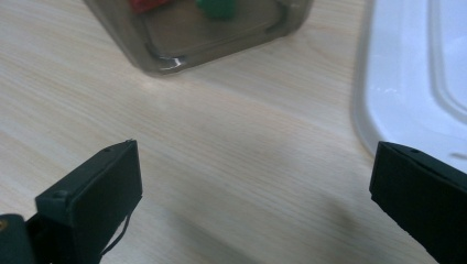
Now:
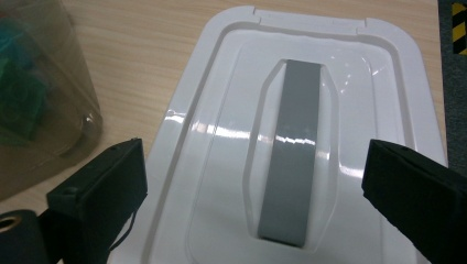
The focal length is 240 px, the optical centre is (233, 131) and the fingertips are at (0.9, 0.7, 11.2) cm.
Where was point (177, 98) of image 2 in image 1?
out of view
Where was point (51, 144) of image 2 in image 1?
[253, 20]
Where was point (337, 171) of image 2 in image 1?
out of view
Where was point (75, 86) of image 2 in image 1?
out of view
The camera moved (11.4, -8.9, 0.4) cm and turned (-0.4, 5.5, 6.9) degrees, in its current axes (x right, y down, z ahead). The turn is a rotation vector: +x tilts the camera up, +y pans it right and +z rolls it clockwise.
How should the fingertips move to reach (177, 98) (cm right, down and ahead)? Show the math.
Match in image 1: out of view, so can't triangulate
Depth ≈ 16.8 cm
Right of the camera = (x − centre x) × depth ÷ focal length = (177 − 233) × 16.8 ÷ 240 = -3.9 cm
Down from the camera = (y − centre y) × depth ÷ focal length = (98 − 131) × 16.8 ÷ 240 = -2.3 cm
From the fingertips = (right, down, depth) − fingertips = (-3.9, -2.3, 16.8) − (0.9, 0.7, 11.2) = (-4.8, -3.0, 5.6) cm
Between the fingers? no
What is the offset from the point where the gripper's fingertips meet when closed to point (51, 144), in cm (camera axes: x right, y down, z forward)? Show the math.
Match in image 1: (253, 20)
Lens distortion: small
Without the rotation = (253, 20) rotated by (0.4, -5.5, -6.9) degrees = (216, 18)
Shift in x = 216 − 51 = 165 px
Pixels from centre = 216 − 233 = -17 px
Depth = (focal length × move right − pixels from centre × move ahead) ÷ shift = (240 × 11.4 − (-17) × 0.4) ÷ 165 = (2736 − (-6.8)) ÷ 165 = 2742.8 ÷ 165 = 16.6 cm
Right of the camera = (x − centre x) × depth ÷ focal length = (51 − 233) × 16.6 ÷ 240 = -12.6 cm
Down from the camera = (y − centre y) × depth ÷ focal length = (144 − 131) × 16.6 ÷ 240 = 0.9 cm
From the fingertips = (right, down, depth) − fingertips = (-12.6, 0.9, 16.6) − (0.9, 0.7, 11.2) = (-13.5, 0.2, 5.4) cm
Between the fingers? no
